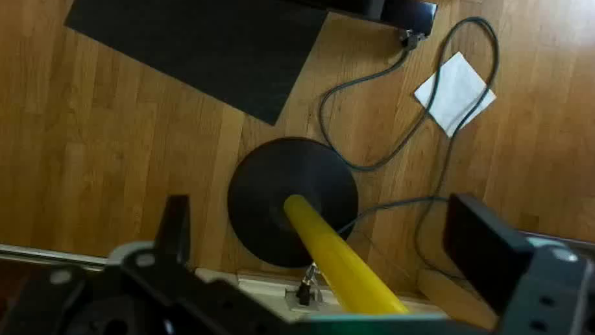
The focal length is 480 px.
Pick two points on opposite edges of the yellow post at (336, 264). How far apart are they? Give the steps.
Real size ≈ 6.2 cm
Endpoints: (324, 276), (352, 250)
Size in the image = √((352 − 324)² + (276 − 250)²) = 38 px
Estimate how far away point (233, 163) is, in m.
1.190
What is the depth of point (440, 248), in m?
1.234
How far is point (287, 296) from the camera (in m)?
1.201
